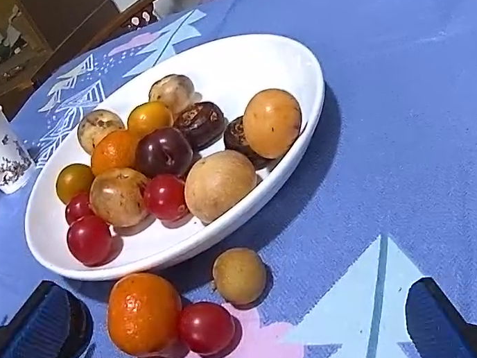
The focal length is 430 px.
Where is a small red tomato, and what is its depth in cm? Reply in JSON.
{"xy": [207, 328], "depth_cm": 19.2}
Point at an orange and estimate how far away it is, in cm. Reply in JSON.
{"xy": [145, 306], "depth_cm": 19.4}
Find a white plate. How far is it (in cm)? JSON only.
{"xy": [230, 68], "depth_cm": 37.5}
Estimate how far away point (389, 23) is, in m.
0.357
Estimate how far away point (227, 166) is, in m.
0.240
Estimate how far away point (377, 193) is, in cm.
23.3
